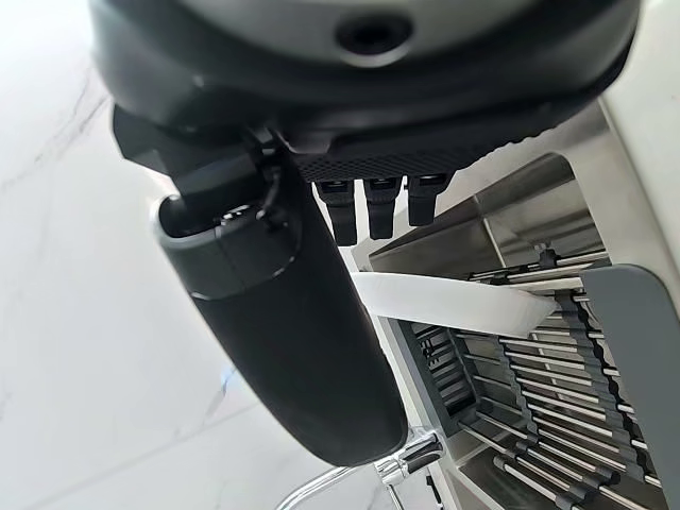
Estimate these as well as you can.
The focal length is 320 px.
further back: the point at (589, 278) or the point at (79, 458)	The point at (79, 458)
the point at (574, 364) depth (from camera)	25.7 cm
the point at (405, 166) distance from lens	7.8 cm
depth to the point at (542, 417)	32.7 cm
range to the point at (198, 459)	49.5 cm
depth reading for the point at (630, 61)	10.3 cm
